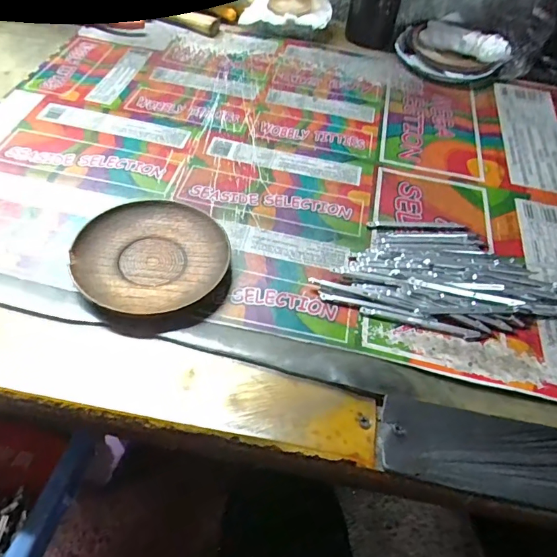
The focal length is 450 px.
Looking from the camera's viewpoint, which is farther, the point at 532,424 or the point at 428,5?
the point at 428,5

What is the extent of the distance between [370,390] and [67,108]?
0.411 m

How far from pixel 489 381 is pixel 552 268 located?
0.148m

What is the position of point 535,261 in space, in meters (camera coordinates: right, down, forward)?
(0.228, -0.015, 0.403)

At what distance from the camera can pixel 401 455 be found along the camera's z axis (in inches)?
10.66

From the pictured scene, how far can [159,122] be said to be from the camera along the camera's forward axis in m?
0.476

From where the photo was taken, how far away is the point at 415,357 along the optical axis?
32.2 centimetres

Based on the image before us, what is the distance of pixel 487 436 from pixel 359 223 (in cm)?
20.3

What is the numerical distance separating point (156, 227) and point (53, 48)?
344mm

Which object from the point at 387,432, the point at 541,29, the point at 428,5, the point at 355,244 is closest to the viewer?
the point at 387,432

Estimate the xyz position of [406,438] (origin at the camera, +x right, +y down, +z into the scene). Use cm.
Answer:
(7.8, 9.8, 27.6)

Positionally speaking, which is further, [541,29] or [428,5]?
[428,5]

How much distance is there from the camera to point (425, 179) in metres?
0.460

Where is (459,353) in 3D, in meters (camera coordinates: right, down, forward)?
(0.132, 0.055, 0.330)

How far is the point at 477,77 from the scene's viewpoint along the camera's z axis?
59.6 centimetres

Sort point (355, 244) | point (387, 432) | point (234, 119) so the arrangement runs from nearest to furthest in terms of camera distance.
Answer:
1. point (387, 432)
2. point (355, 244)
3. point (234, 119)

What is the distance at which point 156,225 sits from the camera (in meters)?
0.374

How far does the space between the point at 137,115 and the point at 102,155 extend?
74 mm

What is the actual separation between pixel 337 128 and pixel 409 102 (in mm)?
114

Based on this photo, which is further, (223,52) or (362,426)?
(223,52)

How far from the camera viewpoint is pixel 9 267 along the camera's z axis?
1.110ft

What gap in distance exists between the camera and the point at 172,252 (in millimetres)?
362

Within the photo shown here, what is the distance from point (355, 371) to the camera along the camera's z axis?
30.9cm
